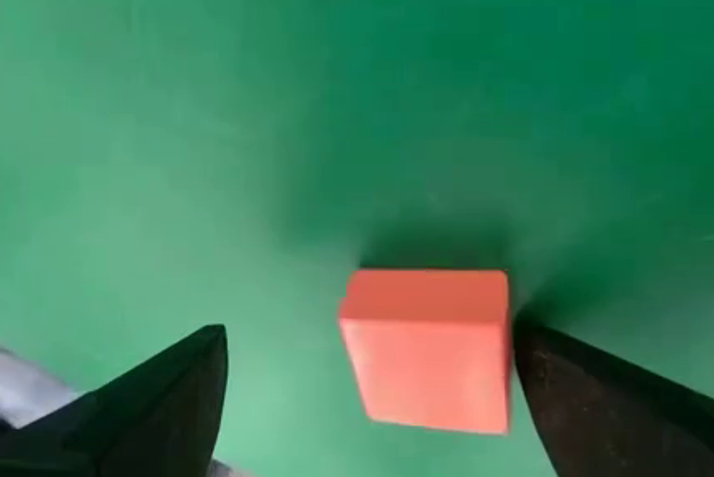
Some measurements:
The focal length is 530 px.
Prompt: Give me the side offset to the small red cube at (427, 350), measured from the fingertips.
Response: 0.9 centimetres right to line up with the small red cube at (427, 350).

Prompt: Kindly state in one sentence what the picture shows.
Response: The picture shows a light red block on a green surface, positioned between two dark gripper fingers.

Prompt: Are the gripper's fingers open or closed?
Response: The gripper's fingers are open.

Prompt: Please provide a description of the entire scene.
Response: A light red, block-shaped object rests on a plain green surface. Two dark gripper fingers extend into view from the lower left and lower right, with the block between them and nearer to the right finger. A greyish-white area is partly visible at the lower left edge, and shadows darken parts of the green surface.

